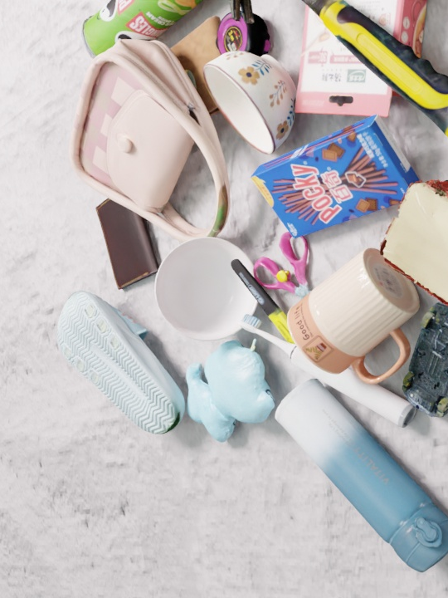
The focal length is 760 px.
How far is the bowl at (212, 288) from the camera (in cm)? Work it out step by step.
Endpoints: (206, 237), (206, 341)
Actual size ≈ 12.1 cm
Size in pixels = 341 − 237 = 104 px
Distance = focal length × actual size ÷ size in pixels = 760 × 12.1 ÷ 104 = 88.4 cm
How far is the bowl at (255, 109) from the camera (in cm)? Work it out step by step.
Endpoints: (209, 61), (280, 146)
Actual size ≈ 11.6 cm
Size in pixels = √((280 − 209)² + (146 − 61)²) = 111 px
Distance = focal length × actual size ÷ size in pixels = 760 × 11.6 ÷ 111 = 79.4 cm
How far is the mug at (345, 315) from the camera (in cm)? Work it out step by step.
Endpoints: (313, 363), (412, 282)
Actual size ≈ 12.5 cm
Size in pixels = √((412 − 313)² + (363 − 282)²) = 128 px
Distance = focal length × actual size ÷ size in pixels = 760 × 12.5 ÷ 128 = 74.2 cm
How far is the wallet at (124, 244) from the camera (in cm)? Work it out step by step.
Endpoints: (109, 199), (132, 284)
Actual size ≈ 11.8 cm
Size in pixels = √((132 − 109)² + (284 − 199)²) = 88 px
Distance = focal length × actual size ÷ size in pixels = 760 × 11.8 ÷ 88 = 101.9 cm
